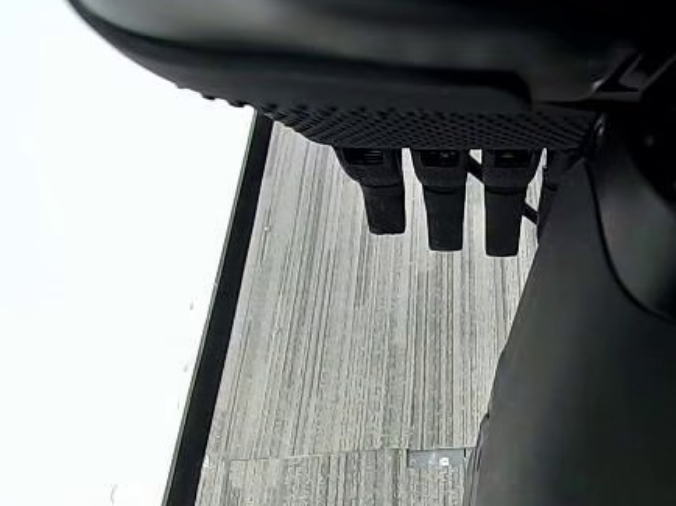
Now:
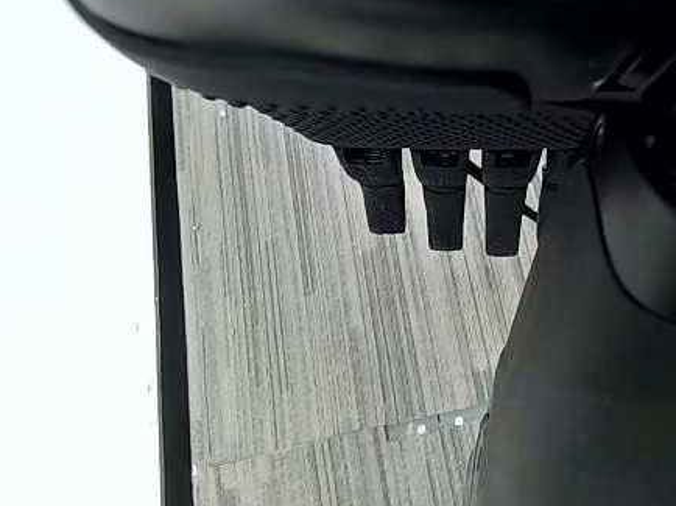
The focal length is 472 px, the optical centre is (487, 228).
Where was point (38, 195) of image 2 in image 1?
[144, 166]
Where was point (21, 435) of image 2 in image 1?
[64, 378]
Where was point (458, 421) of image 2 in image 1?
hidden
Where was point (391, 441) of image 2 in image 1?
[411, 467]
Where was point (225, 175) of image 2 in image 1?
[305, 185]
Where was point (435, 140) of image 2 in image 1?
on the gripper
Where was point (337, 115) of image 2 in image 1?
on the gripper
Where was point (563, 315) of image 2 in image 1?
on the gripper
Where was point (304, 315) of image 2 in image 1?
[349, 324]
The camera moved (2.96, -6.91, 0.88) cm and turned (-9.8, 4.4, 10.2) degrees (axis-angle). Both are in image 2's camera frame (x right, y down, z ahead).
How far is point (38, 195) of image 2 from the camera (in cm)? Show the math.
Match in image 1: (144, 166)
Lens distortion: small
Corrected for the turn = (144, 166) rotated by (9.8, -4.4, -10.2) degrees = (61, 147)
Disparity in y = 147 − 195 = -48 px
Pixels from centre = 147 − 228 = -81 px
Depth = (focal length × move down − pixels from centre × move ahead) ÷ disparity = (472 × (-6.91) − (-81) × 0.88) ÷ (-48) = (-3261.52 − (-71.28)) ÷ (-48) = -3190.24 ÷ (-48) = 66.5 cm
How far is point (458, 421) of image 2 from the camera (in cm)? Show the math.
Match in image 1: hidden, so can't triangulate
Estimated depth ≈ 61.6 cm
